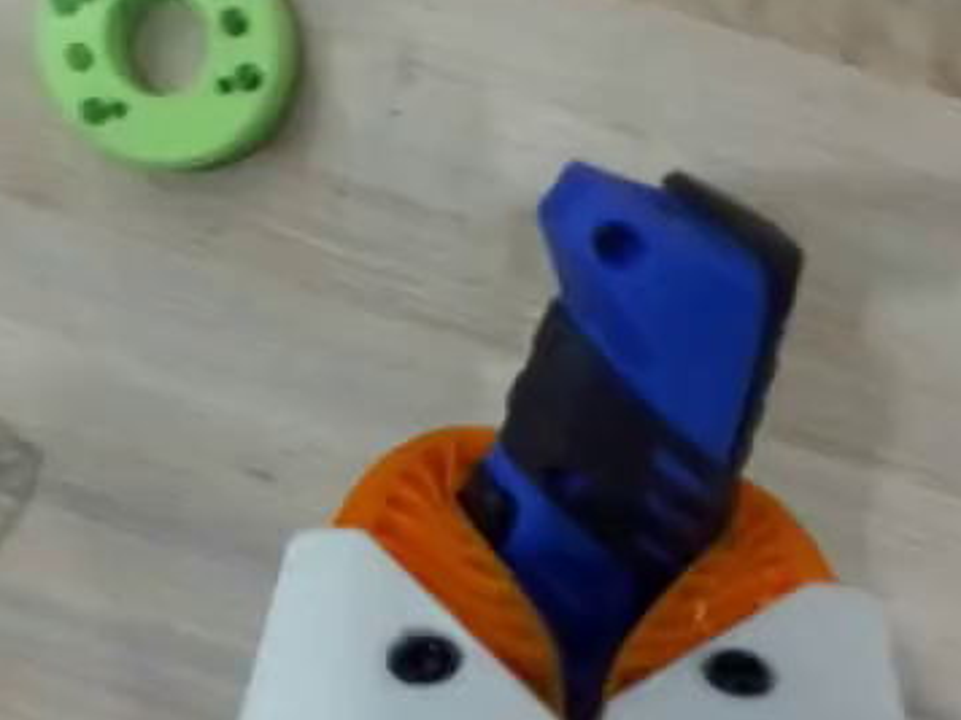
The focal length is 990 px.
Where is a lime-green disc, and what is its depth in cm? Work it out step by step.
Position in the image: (193, 128)
Edge pixels: (39, 47), (295, 47)
Apparent size = 295 - 39 = 256 px
Actual size: about 9.1 cm
Depth = focal length * actual size / apparent size = 990 * 9.1 / 256 = 35.2 cm
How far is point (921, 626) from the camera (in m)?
0.381
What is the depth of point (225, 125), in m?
0.351
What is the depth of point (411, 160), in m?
0.370
